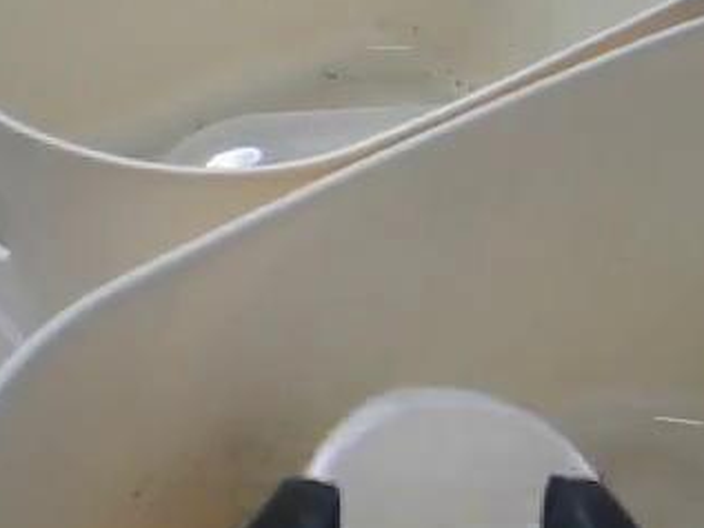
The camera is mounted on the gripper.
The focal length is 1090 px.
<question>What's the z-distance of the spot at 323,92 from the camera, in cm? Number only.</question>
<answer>44</answer>
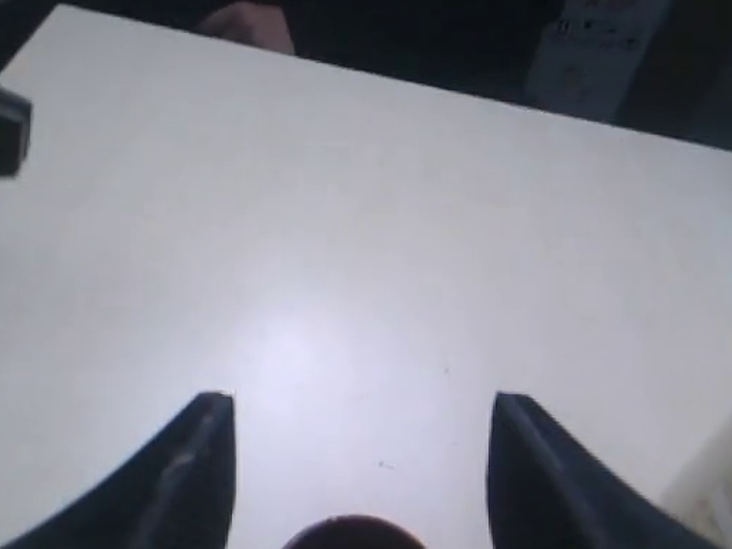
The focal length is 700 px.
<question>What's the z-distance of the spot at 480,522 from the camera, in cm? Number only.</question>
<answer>35</answer>
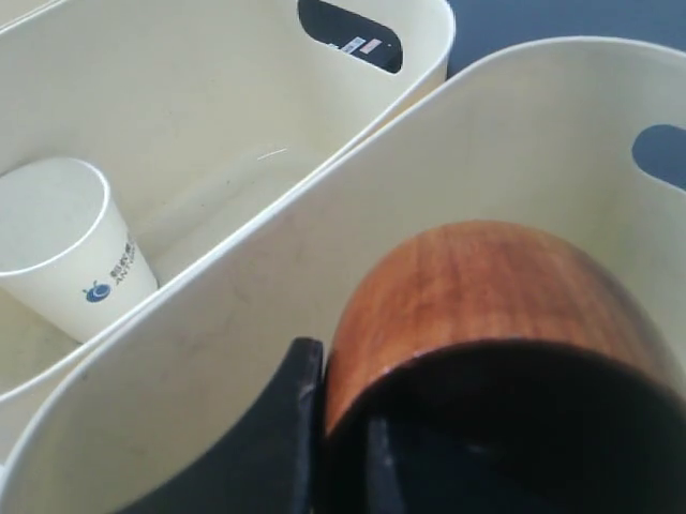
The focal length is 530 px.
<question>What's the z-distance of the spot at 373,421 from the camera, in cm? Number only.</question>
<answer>8</answer>
